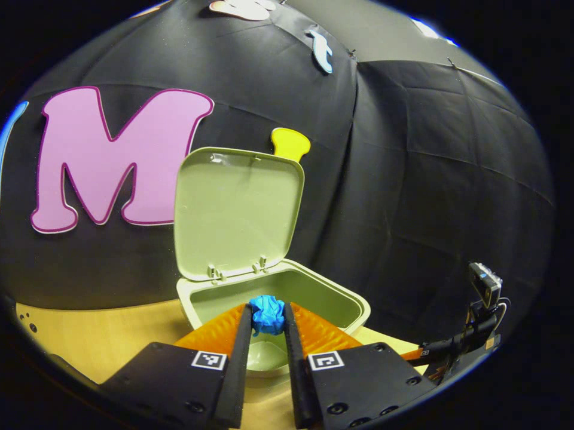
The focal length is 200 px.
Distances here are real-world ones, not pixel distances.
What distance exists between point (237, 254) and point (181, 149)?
0.248m

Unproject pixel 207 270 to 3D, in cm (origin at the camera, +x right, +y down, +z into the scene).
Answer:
(-10.9, 8.9, 23.9)

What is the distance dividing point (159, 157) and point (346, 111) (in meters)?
0.749

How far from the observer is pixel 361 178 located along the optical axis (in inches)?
29.81

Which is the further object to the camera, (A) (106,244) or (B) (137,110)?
(A) (106,244)

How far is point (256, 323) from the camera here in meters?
0.110

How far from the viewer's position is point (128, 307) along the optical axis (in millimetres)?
329

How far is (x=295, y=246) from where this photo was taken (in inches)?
26.80

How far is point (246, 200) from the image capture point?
247 mm

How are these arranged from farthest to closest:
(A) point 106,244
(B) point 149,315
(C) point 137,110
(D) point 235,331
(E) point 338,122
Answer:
1. (E) point 338,122
2. (B) point 149,315
3. (A) point 106,244
4. (C) point 137,110
5. (D) point 235,331

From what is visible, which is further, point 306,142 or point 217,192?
point 306,142

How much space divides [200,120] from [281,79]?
0.877ft

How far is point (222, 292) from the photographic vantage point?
257 millimetres

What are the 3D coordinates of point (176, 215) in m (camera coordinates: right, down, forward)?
(-0.123, 0.000, 0.188)

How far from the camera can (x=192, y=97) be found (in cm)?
27.1

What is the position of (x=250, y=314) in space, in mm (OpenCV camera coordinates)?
(-24, 81, 118)

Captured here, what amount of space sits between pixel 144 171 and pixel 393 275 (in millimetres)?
894

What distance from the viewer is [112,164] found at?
0.217m

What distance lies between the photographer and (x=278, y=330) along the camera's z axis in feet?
0.357

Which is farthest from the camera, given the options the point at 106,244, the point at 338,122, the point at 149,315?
the point at 338,122

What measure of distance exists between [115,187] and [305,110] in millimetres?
546

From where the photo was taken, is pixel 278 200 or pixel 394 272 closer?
pixel 278 200

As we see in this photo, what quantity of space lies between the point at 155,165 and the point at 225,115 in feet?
0.603
